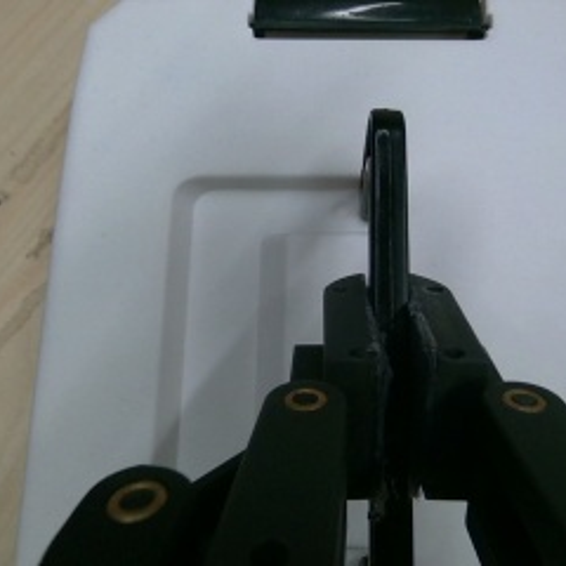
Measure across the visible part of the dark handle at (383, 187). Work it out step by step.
Physical size ≈ 4.3 cm
Endpoints: (382, 109), (387, 328)
Size in pixels = sqrt((387 - 382)^2 + (328 - 109)^2) = 219 px
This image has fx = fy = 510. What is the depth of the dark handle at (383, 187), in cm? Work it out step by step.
Depth = focal length * physical size / size in pixels = 510 * 4.3 / 219 = 10.0 cm
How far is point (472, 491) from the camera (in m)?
0.08
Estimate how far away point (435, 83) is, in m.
0.14
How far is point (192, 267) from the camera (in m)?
0.13
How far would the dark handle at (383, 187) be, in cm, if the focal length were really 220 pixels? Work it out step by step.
Depth = focal length * physical size / size in pixels = 220 * 4.3 / 219 = 4.3 cm
